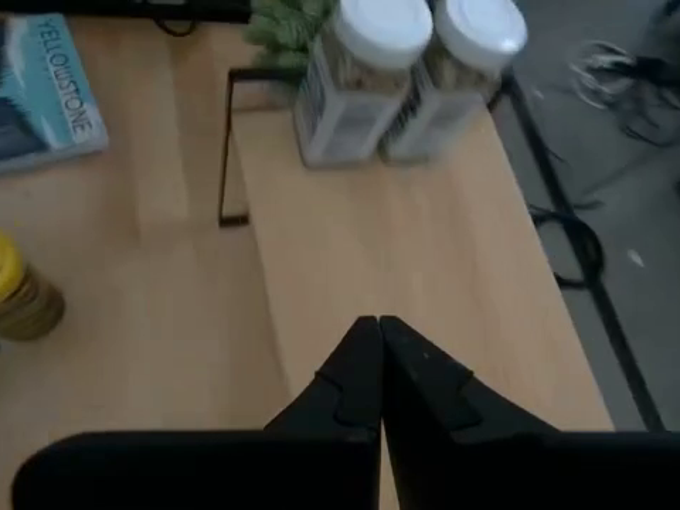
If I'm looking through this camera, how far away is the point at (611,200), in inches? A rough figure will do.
66

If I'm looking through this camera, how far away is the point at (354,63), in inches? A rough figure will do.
8

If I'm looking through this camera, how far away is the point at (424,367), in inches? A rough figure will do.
3

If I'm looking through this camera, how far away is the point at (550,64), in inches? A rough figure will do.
74

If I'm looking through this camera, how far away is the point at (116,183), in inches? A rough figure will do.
16

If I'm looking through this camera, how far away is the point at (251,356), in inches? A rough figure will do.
15

